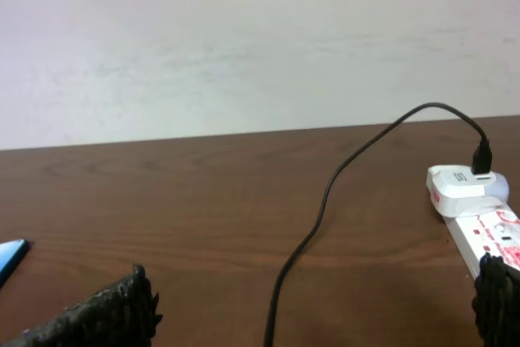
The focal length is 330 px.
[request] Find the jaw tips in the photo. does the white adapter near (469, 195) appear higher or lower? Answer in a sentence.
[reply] The white adapter near (469, 195) is higher in the photo.
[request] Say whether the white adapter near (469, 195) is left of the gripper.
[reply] no
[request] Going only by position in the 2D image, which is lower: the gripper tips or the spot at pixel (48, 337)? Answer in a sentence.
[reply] The spot at pixel (48, 337) is lower in the 2D image.
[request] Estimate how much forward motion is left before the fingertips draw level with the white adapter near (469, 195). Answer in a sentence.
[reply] The along-axis distance from the fingertips to the white adapter near (469, 195) works out to 209 mm.
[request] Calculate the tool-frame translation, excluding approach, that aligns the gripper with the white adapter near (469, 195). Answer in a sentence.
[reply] The in-plane displacement from the gripper axis to the white adapter near (469, 195) amounts to 156 mm right and 73 mm down.
